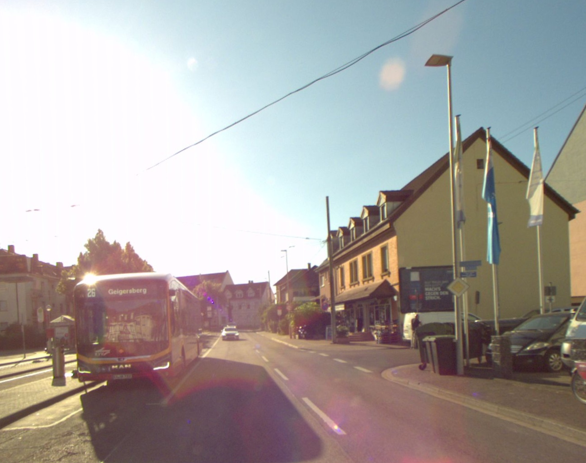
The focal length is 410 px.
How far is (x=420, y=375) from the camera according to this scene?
12.5 m

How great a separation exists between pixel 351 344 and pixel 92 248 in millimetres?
38593

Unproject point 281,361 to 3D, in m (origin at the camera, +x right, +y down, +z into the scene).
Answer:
(-0.51, 5.64, 17.62)

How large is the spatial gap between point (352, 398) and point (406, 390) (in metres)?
2.05

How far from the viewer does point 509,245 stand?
28.4m

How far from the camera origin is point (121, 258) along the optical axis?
5200cm

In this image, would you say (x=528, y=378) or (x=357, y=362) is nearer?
(x=528, y=378)

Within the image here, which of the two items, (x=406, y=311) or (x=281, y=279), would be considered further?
(x=281, y=279)

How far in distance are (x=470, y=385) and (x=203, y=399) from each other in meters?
6.36

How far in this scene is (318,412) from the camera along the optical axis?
7.42 metres

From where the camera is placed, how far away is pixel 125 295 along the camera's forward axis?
1031cm

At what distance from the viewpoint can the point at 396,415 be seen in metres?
7.23

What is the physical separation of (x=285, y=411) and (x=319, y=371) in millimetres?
6502

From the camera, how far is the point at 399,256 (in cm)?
2699

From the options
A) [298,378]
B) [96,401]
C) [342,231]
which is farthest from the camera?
[342,231]

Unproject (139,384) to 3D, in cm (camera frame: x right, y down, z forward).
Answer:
(-471, 457, 1153)

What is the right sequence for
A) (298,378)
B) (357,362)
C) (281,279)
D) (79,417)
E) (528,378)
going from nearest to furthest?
(79,417)
(528,378)
(298,378)
(357,362)
(281,279)

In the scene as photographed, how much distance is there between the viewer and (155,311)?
10.3m

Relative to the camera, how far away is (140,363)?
32.0ft

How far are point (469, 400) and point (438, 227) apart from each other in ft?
67.4

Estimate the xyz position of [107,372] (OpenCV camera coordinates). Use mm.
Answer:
(-4715, 3476, 9537)

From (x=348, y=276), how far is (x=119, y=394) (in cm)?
2912
